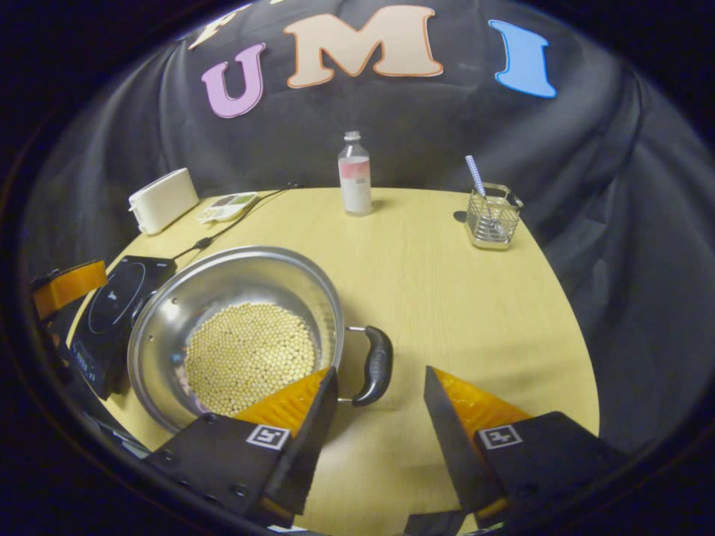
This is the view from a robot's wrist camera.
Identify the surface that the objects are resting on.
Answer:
a light yellow wooden table
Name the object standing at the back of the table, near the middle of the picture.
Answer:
a bottle with a pink label
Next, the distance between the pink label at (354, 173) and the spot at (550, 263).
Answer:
As the crow flies, the pink label at (354, 173) to the spot at (550, 263) is 74.4 centimeters.
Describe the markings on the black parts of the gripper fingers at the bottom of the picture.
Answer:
Each one has a square black-and-white tag printed on it.
